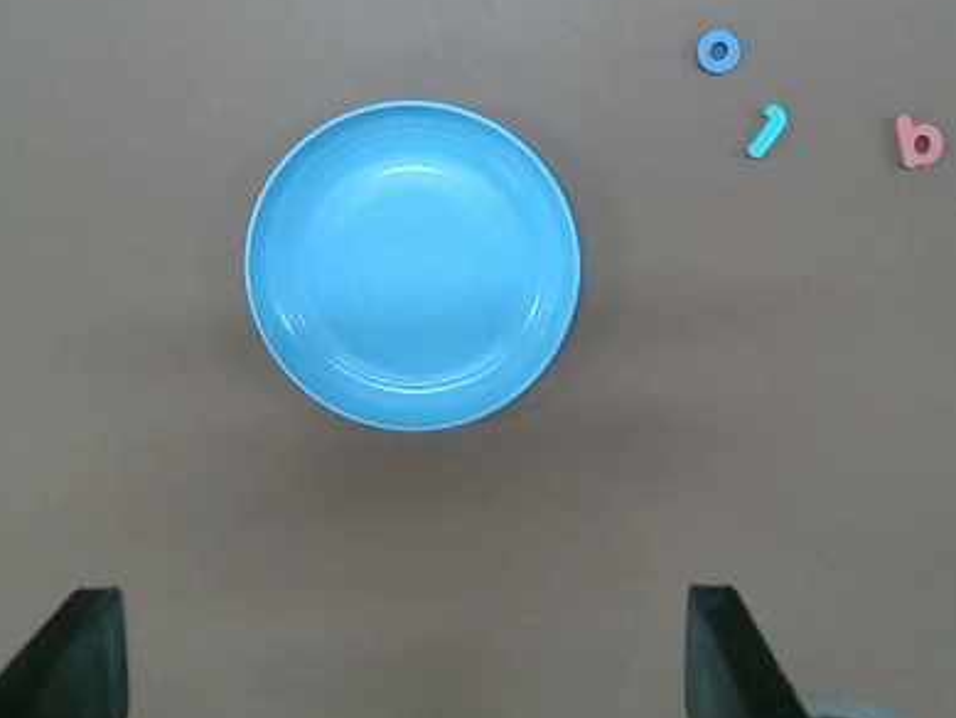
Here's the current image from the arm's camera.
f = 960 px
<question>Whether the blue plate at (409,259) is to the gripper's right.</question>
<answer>no</answer>
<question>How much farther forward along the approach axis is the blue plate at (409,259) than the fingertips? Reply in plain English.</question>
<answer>Along the tool axis, the blue plate at (409,259) sits beyond the tool tip by 42.1 cm.</answer>
